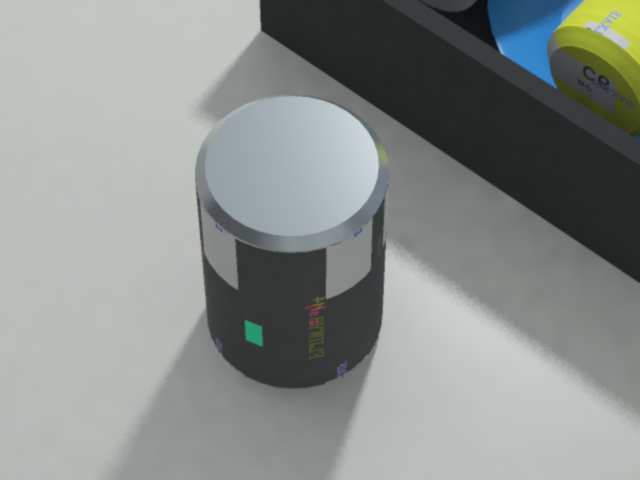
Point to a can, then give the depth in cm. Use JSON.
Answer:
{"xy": [293, 239], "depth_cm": 75.5}

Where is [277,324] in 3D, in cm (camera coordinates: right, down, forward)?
(-1.7, 3.3, 79.9)

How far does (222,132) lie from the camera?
2.567ft

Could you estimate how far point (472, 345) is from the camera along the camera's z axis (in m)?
0.857

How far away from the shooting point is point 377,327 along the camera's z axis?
844 mm

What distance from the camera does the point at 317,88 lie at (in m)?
0.935

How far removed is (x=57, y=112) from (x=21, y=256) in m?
0.079

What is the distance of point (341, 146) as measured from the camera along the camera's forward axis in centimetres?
77.9

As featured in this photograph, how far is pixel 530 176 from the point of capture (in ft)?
2.880

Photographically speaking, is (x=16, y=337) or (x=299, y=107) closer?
(x=299, y=107)

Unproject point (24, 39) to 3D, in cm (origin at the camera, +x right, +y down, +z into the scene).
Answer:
(-13.8, -9.4, 95.2)

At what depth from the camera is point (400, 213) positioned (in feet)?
2.937

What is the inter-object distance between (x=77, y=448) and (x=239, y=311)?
0.301 ft

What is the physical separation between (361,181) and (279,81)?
7.04 inches

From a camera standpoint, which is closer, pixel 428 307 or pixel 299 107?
pixel 299 107

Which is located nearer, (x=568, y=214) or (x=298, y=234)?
(x=298, y=234)

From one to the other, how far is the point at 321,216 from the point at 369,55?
0.162 meters

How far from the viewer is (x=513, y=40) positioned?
3.034ft
